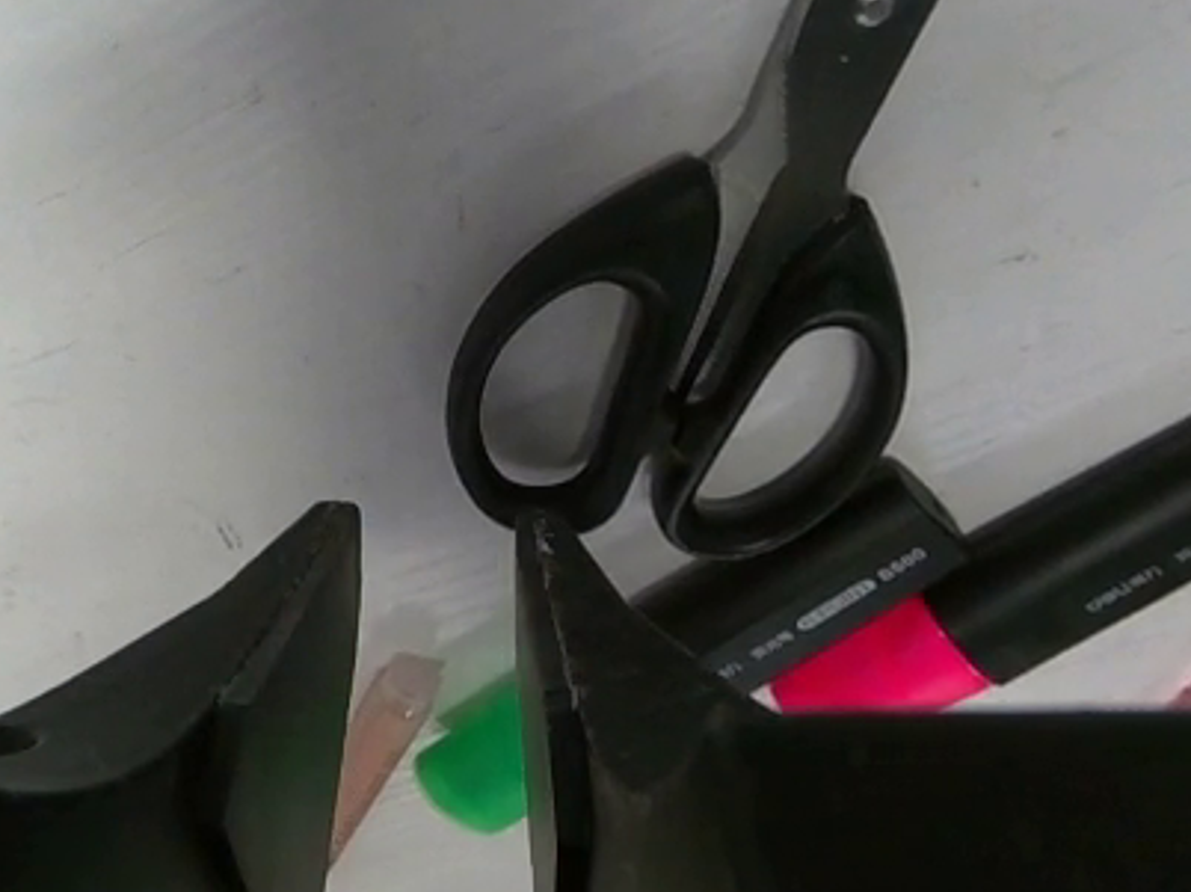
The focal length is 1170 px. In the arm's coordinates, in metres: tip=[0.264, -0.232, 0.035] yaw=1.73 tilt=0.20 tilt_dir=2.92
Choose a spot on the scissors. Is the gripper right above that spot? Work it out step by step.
Scissors: pixel (810, 271)
Going straight down, the gripper lands at: (426, 399)
Offset right in the image ≈ 0.050 m
Offset up in the image ≈ 0.025 m
Image right, in the arm's axes = (cos(yaw), sin(yaw)) = (cos(1.73), sin(1.73)) = (-0.159, 0.987)
Image up, in the arm's axes = (-sin(yaw), cos(yaw)) = (-0.987, -0.159)
Move = offset right × image right + offset up × image up = 0.050 × (-0.159, 0.987) + 0.025 × (-0.987, -0.159) = (-0.033, 0.045) m
New position = tip + move = (0.264, -0.232) + (-0.033, 0.045) = (0.231, -0.187) m
Length of the move = √((-0.033)² + 0.045²) = 0.056 m
Lined up (within 0.02 m)? 0.056 ≥ 0.02, so no
